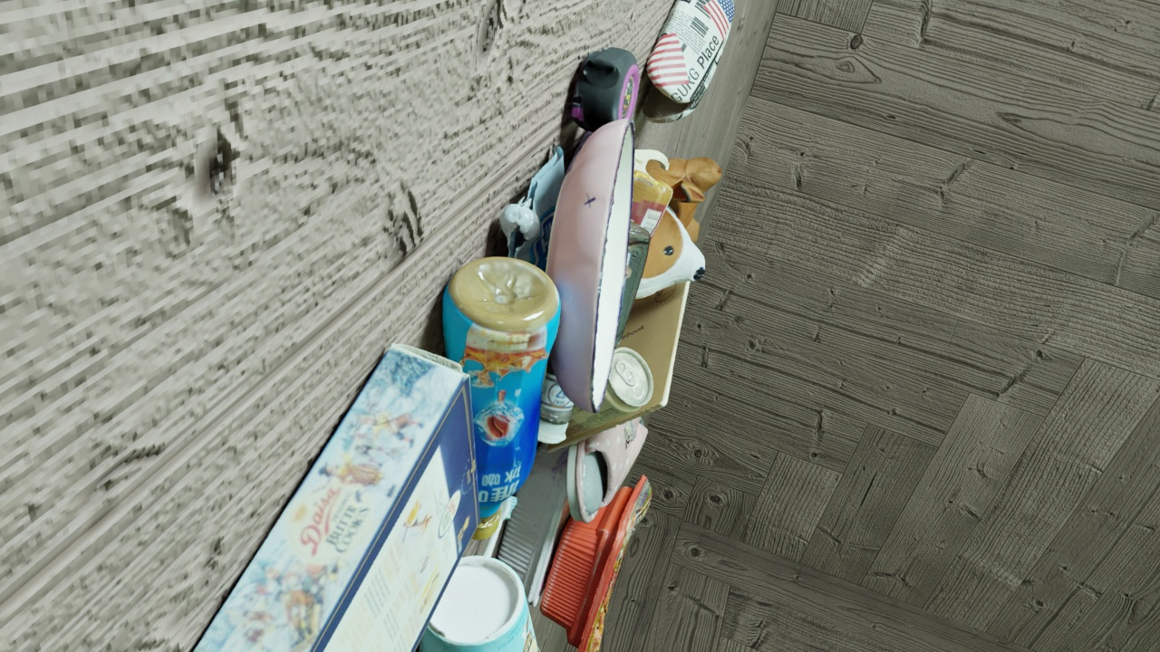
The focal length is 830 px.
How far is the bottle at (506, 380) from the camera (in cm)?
51.8
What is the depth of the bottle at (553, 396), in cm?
68.6
